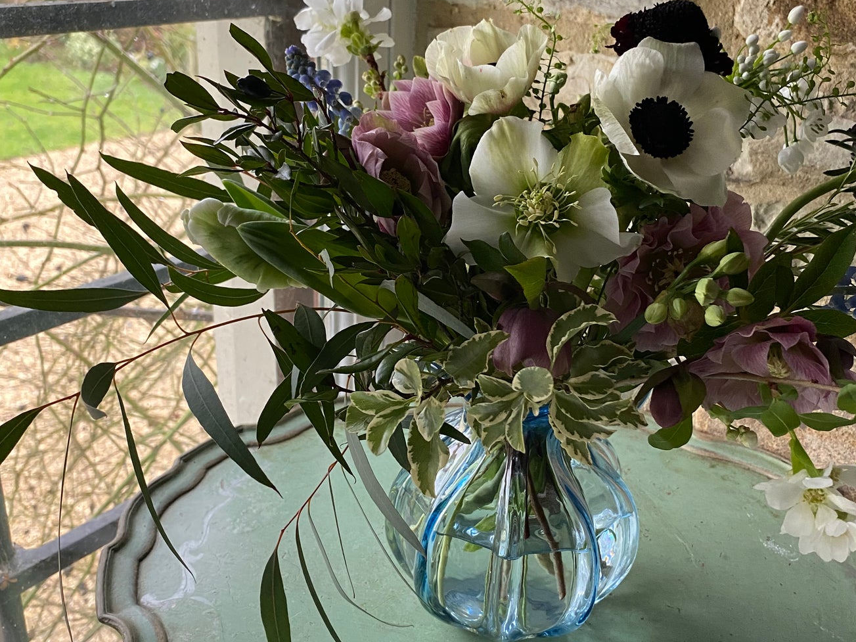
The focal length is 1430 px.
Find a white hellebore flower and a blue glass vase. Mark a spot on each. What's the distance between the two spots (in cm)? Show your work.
White hellebore flower: pixel (539, 198), depth ≈ 68.8 cm
Blue glass vase: pixel (518, 535), depth ≈ 82.6 cm
Difference in the image plane ≈ 18.0 cm
Depth difference = 82.6 − 68.8 = 13.8 cm
Straight-line distance = √(difference in the image plane² + depth difference²) = √(18.0² + 13.8²) = 22.7 cm
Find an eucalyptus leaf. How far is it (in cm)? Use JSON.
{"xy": [277, 623], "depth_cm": 71.8}
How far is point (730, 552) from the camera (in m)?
0.954
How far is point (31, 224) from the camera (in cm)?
104.9
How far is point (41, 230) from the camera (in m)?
1.061
